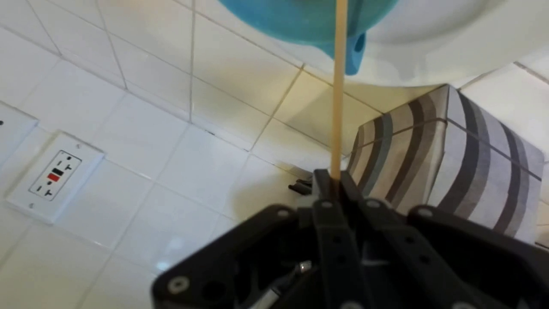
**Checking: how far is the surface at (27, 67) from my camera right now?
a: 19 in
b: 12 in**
a

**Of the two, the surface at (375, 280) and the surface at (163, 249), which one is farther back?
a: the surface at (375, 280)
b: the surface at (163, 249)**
b

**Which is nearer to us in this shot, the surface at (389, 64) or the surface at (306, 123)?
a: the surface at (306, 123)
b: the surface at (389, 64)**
b

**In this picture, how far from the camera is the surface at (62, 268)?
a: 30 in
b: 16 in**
b

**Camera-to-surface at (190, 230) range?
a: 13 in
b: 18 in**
b

